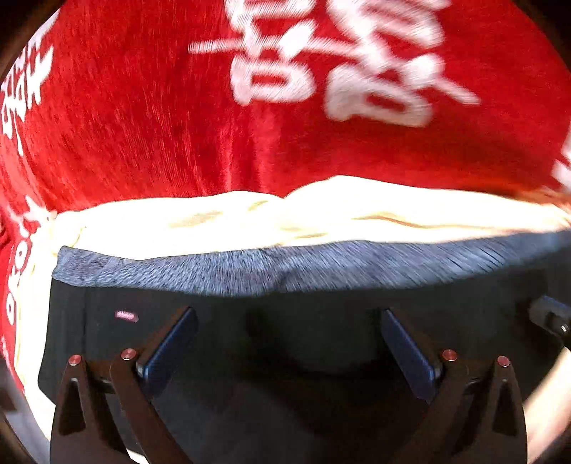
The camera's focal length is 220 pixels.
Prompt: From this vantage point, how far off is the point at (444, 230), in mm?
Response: 202 mm

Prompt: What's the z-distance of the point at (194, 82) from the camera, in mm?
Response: 123 mm

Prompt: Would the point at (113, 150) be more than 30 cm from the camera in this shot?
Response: No

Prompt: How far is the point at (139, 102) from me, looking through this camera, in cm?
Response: 12.4 cm

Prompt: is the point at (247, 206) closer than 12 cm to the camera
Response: No

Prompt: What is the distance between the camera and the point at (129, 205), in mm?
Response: 211 mm

